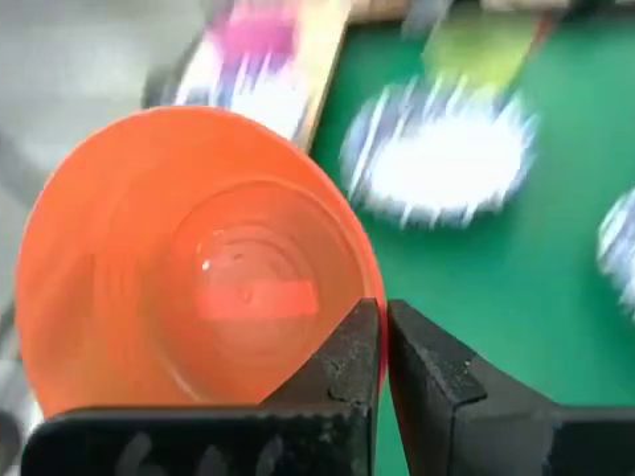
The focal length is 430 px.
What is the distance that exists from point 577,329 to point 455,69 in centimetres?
35.8

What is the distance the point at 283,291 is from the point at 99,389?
6.7cm

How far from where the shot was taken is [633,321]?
0.315 m

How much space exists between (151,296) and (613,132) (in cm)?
48.3

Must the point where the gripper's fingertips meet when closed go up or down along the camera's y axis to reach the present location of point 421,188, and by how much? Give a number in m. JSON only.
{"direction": "up", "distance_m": 0.070}

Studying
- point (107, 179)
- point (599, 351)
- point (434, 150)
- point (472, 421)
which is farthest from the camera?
point (434, 150)

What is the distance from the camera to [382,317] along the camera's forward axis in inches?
3.75

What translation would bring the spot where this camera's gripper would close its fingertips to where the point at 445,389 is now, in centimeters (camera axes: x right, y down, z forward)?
(0.2, 0.2, -4.7)

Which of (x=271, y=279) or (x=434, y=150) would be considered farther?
(x=434, y=150)

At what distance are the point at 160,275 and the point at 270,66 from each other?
17.65 inches

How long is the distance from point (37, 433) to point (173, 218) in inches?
4.67

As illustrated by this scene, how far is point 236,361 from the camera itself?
15.1 cm

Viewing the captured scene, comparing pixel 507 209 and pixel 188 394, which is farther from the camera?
pixel 507 209

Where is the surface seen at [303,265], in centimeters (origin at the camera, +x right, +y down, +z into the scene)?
(-0.4, 0.9, 14.2)

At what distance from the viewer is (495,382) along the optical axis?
0.063 meters

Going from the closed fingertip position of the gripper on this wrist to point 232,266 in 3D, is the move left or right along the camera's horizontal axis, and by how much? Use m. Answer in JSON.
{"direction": "left", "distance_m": 0.046}

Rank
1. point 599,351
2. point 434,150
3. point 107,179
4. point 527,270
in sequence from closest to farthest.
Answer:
point 107,179, point 599,351, point 527,270, point 434,150

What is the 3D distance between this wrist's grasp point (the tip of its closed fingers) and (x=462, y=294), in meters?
0.274

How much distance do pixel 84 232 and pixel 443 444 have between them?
13.1cm

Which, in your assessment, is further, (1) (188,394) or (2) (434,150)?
(2) (434,150)

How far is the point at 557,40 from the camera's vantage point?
54.5 centimetres

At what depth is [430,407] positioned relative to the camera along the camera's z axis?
6.7cm

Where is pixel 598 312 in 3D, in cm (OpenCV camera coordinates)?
(22.4, 6.0, 32.5)

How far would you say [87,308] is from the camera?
0.148m

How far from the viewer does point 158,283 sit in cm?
15.6

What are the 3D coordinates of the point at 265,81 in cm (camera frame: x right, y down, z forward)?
(-6.2, -19.0, 52.5)

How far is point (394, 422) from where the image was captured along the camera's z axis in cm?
30.8
